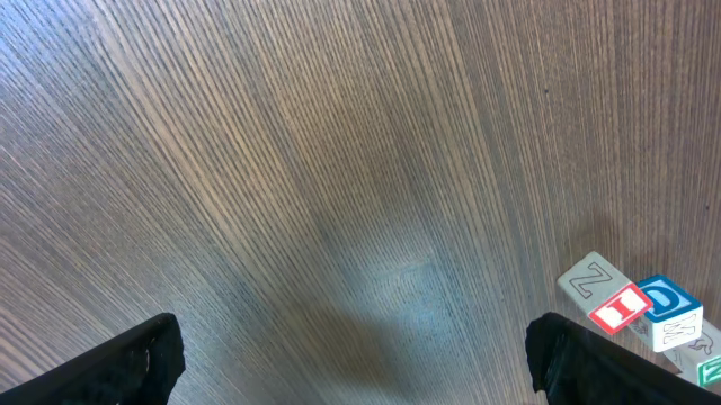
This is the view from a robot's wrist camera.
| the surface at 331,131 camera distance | 16.5 centimetres |
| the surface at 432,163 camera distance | 17.9 centimetres |
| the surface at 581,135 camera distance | 18.2 centimetres |
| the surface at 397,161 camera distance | 17.6 centimetres |
